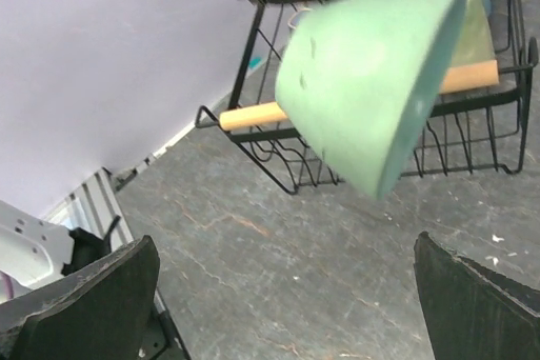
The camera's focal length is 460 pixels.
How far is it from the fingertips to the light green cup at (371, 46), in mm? ~82mm
